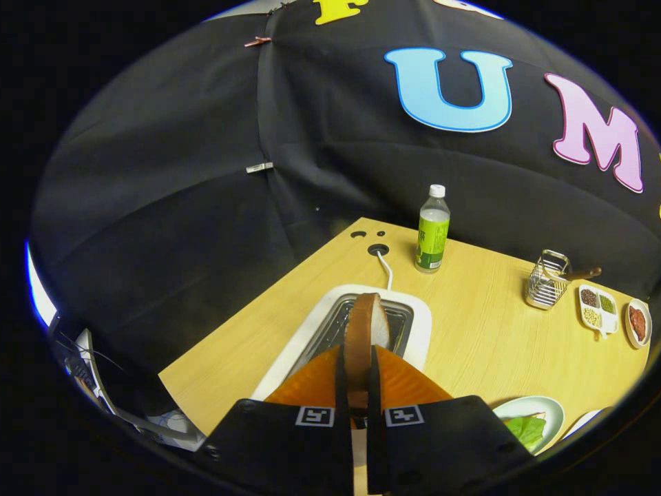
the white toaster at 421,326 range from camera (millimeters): 176
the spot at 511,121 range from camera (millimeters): 311
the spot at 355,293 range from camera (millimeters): 232
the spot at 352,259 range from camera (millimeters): 559
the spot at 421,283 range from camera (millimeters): 438
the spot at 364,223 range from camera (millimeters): 736
